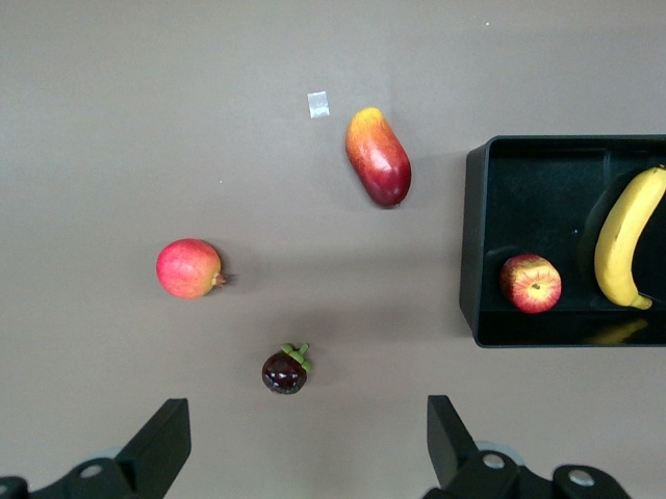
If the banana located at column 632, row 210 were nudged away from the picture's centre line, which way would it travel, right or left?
right

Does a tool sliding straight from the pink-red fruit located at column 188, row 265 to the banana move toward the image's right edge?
yes

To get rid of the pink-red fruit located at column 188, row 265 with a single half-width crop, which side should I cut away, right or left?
left

